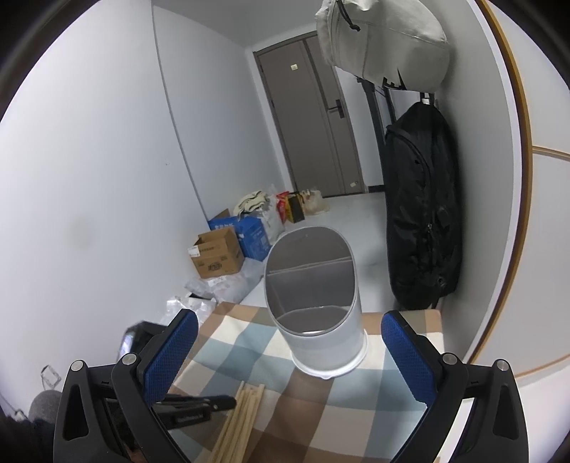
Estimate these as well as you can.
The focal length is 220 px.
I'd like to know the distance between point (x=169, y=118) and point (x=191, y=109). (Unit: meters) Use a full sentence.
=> Going straight from point (x=169, y=118) to point (x=191, y=109) covers 0.239 m.
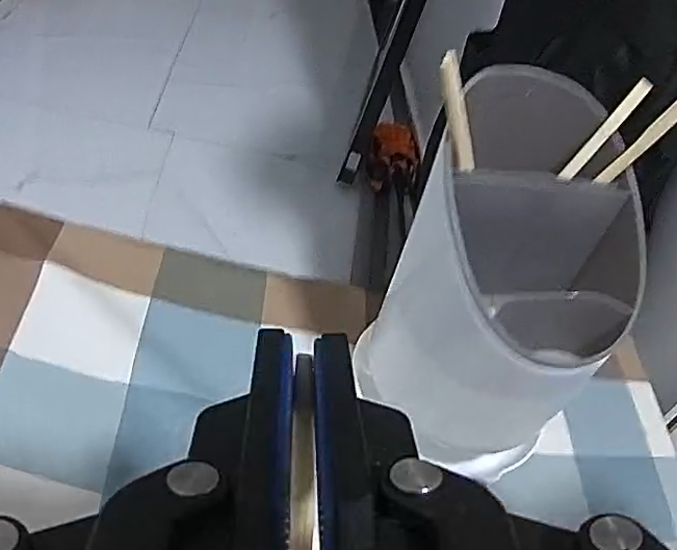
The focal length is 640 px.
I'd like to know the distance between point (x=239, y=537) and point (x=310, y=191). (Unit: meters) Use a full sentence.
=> Going straight from point (x=239, y=537) to point (x=310, y=191) covers 1.113 m.
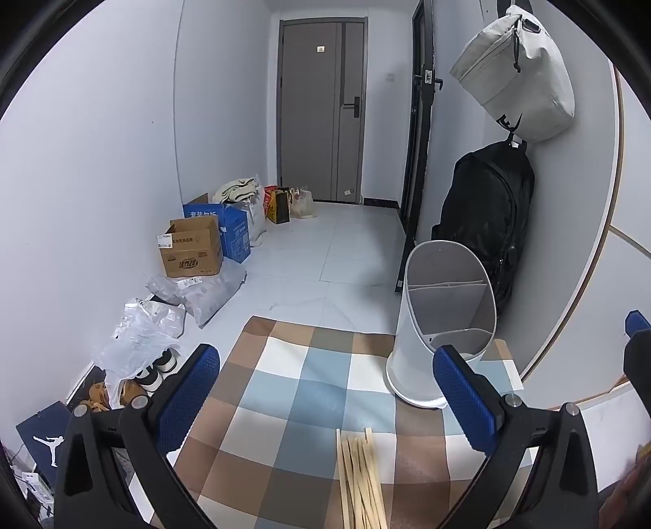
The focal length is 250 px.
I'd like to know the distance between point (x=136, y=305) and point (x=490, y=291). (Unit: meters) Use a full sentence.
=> Going straight from point (x=136, y=305) to point (x=490, y=291) covers 1.059 m.
